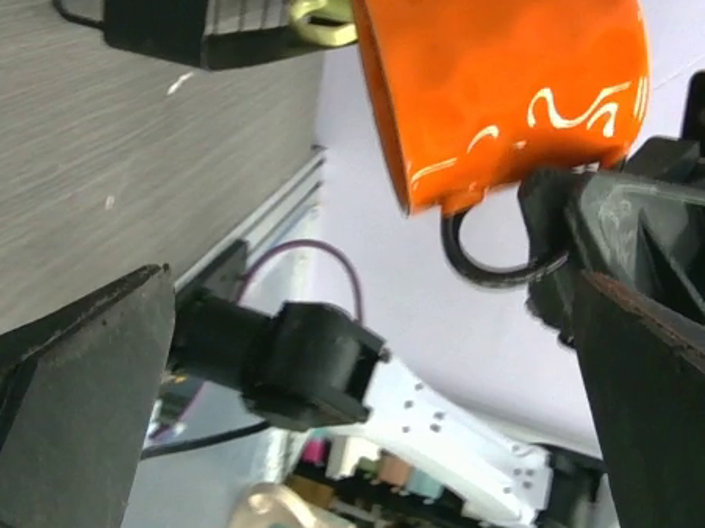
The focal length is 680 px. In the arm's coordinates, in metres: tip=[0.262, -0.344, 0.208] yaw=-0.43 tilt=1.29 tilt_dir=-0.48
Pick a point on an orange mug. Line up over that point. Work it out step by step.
Orange mug: pixel (504, 47)
Where the gripper would land: left of the image
Offset right in the image ≈ 0.090 m
Offset up in the image ≈ -0.004 m
Image right, in the arm's axes = (cos(yaw), sin(yaw)) = (cos(-0.43), sin(-0.43)) = (0.909, -0.417)
Image up, in the arm's axes = (-sin(yaw), cos(yaw)) = (0.417, 0.909)
Move = offset right × image right + offset up × image up = 0.090 × (0.909, -0.417) + (-0.004) × (0.417, 0.909) = (0.080, -0.041) m
New position = tip + move = (0.262, -0.344) + (0.080, -0.041) = (0.342, -0.385) m
Distance to move = √(0.080² + (-0.041)²) = 0.090 m
Already lined up (within 0.02 m)? 0.090 ≥ 0.02, so no
